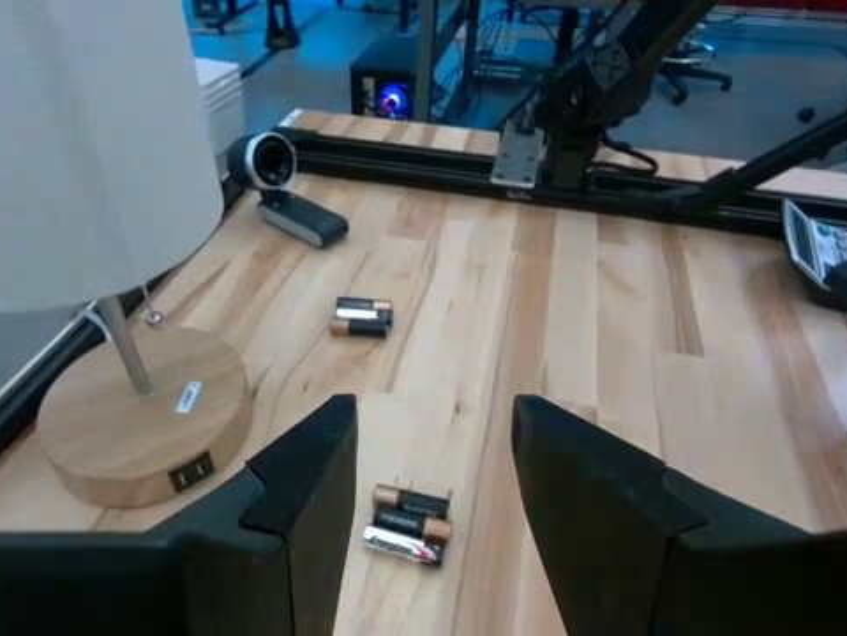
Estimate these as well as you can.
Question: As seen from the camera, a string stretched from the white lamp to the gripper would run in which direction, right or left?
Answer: right

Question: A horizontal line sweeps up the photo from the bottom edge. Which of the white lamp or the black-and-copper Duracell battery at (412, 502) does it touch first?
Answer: the black-and-copper Duracell battery

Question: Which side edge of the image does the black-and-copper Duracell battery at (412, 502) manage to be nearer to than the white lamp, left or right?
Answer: right

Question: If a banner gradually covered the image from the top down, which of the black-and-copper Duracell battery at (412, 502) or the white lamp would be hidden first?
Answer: the white lamp

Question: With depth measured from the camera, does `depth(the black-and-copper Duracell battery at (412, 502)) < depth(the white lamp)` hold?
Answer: no

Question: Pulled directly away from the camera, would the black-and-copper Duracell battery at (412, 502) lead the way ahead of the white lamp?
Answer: yes

